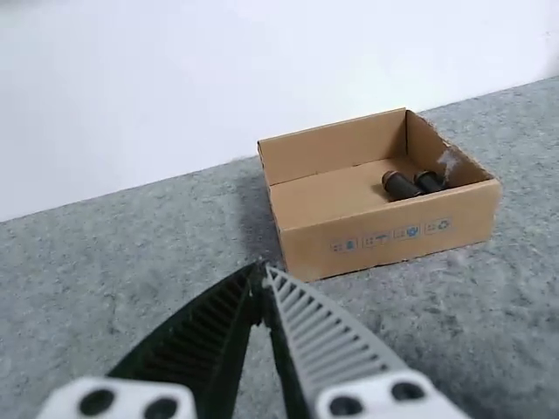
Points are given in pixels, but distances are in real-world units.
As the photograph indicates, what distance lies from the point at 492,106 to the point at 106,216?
1.480ft

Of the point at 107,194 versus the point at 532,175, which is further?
the point at 107,194

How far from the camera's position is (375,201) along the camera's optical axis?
1.153ft

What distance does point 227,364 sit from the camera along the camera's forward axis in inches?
3.71

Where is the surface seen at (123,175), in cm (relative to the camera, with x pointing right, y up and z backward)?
(-18.3, 4.0, -46.0)

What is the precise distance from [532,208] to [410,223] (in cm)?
11.7

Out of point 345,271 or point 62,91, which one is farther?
point 62,91

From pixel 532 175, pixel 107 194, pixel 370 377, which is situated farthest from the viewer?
pixel 107 194

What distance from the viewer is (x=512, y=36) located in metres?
0.462

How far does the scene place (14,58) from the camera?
378 millimetres

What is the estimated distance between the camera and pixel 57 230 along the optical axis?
1.354 feet

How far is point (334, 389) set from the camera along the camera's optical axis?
77mm

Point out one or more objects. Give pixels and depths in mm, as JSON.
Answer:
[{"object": "cardboard box", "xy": [384, 226], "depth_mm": 266}]

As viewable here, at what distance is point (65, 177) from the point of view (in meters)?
0.448

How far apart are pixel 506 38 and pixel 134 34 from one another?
1.363 feet

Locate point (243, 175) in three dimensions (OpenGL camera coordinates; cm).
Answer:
(-4.2, 3.9, -43.8)

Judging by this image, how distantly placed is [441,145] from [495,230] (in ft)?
0.268

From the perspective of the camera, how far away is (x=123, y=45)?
39.1 cm
